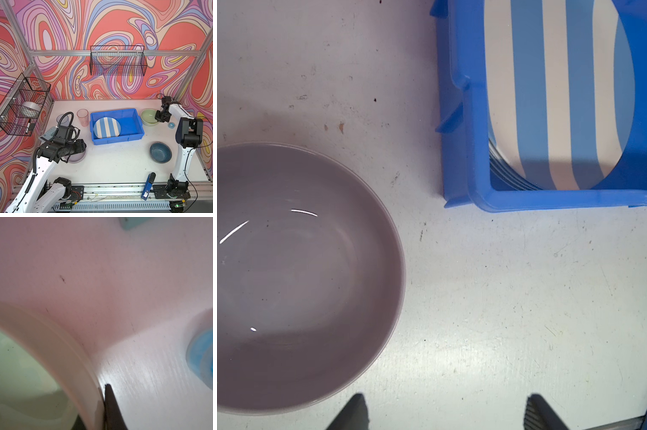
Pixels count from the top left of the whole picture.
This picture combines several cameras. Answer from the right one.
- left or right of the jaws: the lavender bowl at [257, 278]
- left
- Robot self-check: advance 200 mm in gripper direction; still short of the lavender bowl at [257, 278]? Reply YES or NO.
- NO
